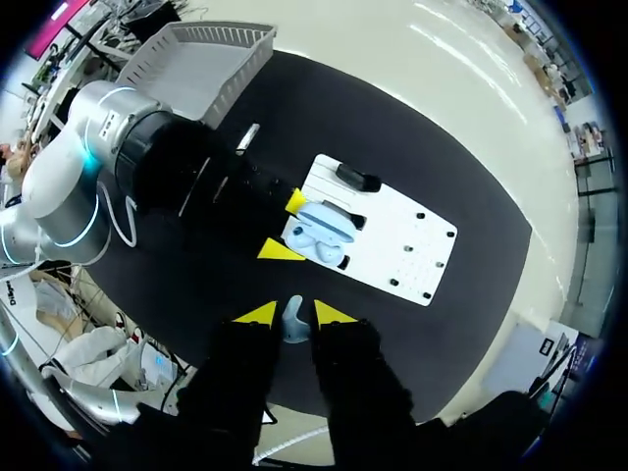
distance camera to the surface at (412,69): 310 millimeters
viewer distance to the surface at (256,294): 310 millimeters
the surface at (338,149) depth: 309 millimeters
